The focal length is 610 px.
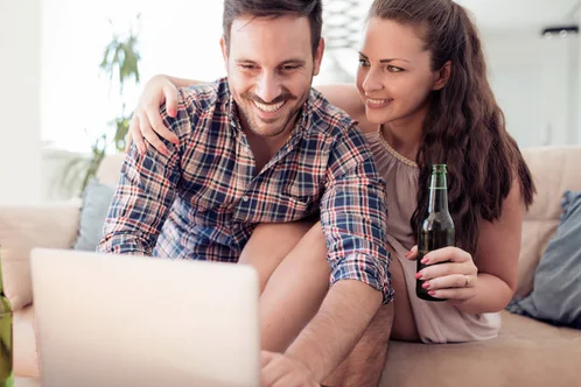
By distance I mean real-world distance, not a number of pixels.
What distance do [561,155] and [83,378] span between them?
72.7 inches

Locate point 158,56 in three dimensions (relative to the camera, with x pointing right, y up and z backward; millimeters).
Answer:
(-1186, 1227, -5445)

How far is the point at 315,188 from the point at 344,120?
190mm

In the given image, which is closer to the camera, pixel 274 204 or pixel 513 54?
pixel 274 204

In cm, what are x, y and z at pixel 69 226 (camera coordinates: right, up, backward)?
(-80, -12, -219)

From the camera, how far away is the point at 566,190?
2.08m

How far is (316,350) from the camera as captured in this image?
39.8 inches

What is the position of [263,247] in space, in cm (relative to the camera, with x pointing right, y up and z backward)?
(-7, -13, -149)

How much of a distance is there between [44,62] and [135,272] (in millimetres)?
4063

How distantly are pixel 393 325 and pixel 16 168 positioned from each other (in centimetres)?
299

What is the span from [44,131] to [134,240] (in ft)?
11.2

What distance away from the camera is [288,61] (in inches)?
55.0

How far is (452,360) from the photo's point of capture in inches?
58.7

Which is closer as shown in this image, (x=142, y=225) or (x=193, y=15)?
(x=142, y=225)

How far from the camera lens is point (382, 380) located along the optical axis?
1.48 metres

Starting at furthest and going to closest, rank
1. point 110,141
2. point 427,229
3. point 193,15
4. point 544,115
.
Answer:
1. point 544,115
2. point 193,15
3. point 110,141
4. point 427,229

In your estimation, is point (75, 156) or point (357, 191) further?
point (75, 156)

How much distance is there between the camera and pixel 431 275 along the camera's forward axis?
4.04ft

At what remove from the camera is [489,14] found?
24.6 ft

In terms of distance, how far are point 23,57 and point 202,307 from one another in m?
3.66

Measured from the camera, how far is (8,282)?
1.91 metres

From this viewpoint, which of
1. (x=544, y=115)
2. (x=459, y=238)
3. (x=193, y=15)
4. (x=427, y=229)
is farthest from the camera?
(x=544, y=115)

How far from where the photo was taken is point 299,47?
1406 mm
